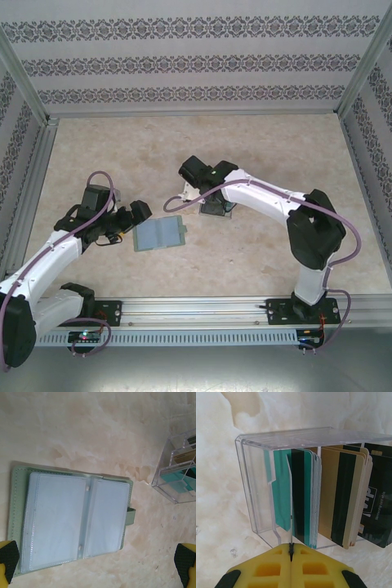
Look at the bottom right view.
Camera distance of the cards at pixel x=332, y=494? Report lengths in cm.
13.6 centimetres

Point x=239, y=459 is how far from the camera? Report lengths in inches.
5.5 inches

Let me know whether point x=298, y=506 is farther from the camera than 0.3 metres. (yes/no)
No

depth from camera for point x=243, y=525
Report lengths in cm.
17.3 centimetres

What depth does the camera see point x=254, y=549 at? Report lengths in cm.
19.4 centimetres

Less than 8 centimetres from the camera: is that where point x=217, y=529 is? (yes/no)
No

